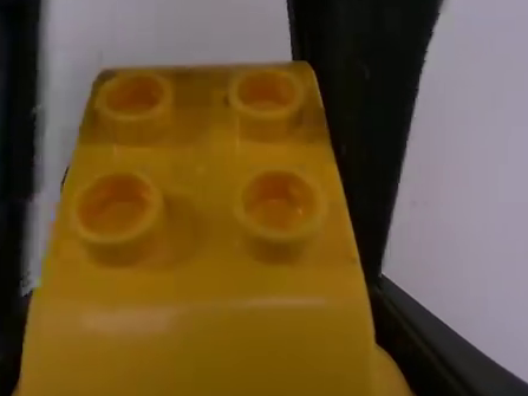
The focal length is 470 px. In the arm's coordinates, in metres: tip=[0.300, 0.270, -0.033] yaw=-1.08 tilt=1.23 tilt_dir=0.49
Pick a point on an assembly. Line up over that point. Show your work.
Assembly: pixel (194, 234)
Spot straight below the gripper: (216, 301)
Offset right in the picture ≈ -0.003 m
Offset up in the picture ≈ -0.008 m (measured in the arm's xy plane; from this camera angle, the point appears above the landing spot)
Picture right, in the arm's axes = (cos(yaw), sin(yaw)) = (cos(-1.08), sin(-1.08)) = (0.471, -0.882)
Picture up, in the arm's axes = (-sin(yaw), cos(yaw)) = (0.882, 0.471)
Move = offset right × picture right + offset up × picture up = -0.003 × (0.471, -0.882) + (-0.008) × (0.882, 0.471) = (-0.008, -0.001) m
Target = tip + move = (0.300, 0.270) + (-0.008, -0.001) = (0.292, 0.269) m
Length of the move = √((-0.008)² + (-0.001)²) = 0.008 m
Already lined up (within 0.02 m)? 0.008 < 0.02, so yes
